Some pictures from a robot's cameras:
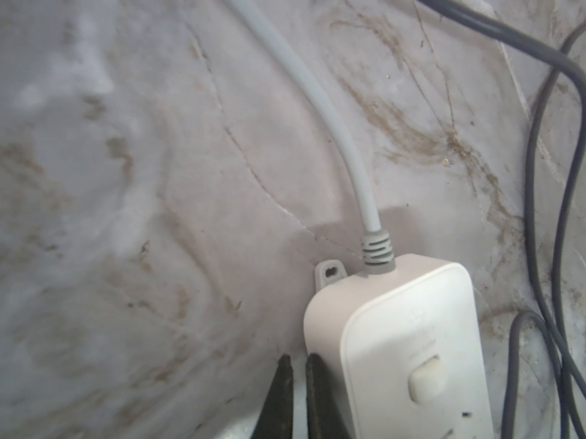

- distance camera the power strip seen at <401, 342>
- 0.082 metres or so.
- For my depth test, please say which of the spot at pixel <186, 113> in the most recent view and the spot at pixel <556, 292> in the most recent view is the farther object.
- Farther: the spot at pixel <556, 292> in the most recent view
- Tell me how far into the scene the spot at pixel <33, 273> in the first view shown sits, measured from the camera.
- About 0.072 metres from the camera.
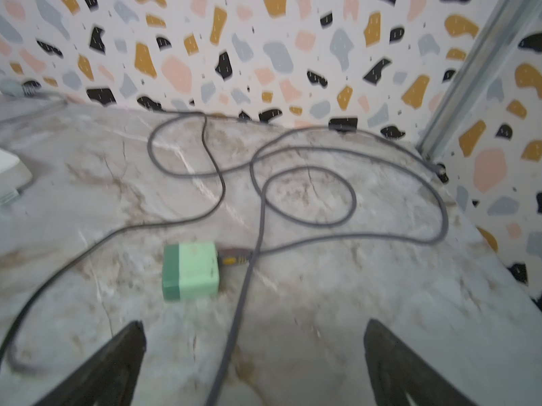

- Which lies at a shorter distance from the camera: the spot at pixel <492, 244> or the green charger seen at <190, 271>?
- That would be the green charger seen at <190, 271>.
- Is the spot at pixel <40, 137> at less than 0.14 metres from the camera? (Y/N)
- N.
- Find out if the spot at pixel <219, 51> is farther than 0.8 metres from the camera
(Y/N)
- N.
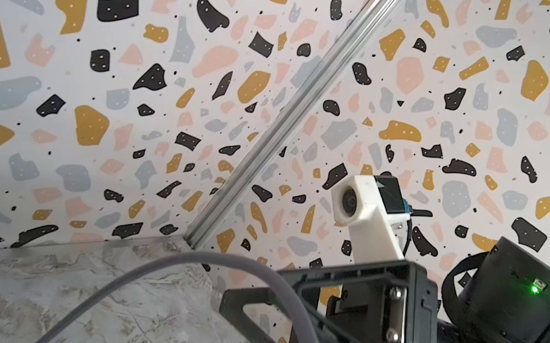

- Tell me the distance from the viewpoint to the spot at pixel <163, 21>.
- Estimated at 0.459 metres.
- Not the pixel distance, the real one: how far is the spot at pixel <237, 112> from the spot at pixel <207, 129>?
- I get 0.059 metres.
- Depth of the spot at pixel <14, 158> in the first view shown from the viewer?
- 0.073 metres, roughly.
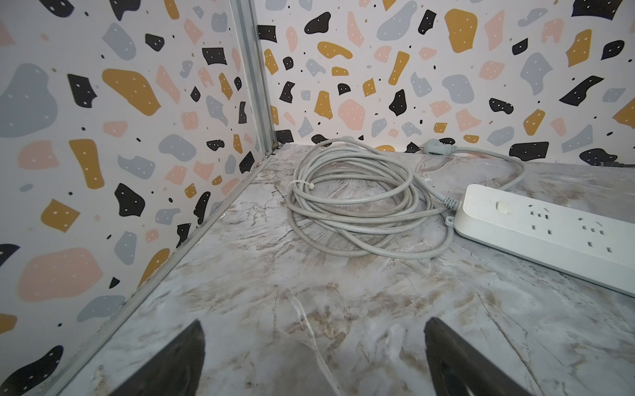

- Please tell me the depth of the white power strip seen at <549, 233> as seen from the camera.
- The camera is 0.230 metres from the white power strip seen at <549, 233>.
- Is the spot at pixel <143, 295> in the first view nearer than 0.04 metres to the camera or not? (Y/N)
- N.
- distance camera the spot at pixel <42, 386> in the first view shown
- 0.072 metres from the camera.
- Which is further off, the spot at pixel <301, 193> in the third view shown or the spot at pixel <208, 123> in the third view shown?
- Farther: the spot at pixel <301, 193> in the third view shown
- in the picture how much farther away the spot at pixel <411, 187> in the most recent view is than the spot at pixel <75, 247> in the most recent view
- The spot at pixel <411, 187> in the most recent view sits 0.107 metres further back.
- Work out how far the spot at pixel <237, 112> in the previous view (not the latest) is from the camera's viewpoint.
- It's about 0.654 metres away.
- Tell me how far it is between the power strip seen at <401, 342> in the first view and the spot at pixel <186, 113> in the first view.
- Estimated: 0.106 metres.
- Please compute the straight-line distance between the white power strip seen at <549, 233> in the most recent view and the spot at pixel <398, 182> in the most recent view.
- Roughly 0.177 metres.
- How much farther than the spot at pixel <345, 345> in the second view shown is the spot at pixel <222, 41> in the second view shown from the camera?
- About 0.201 metres.
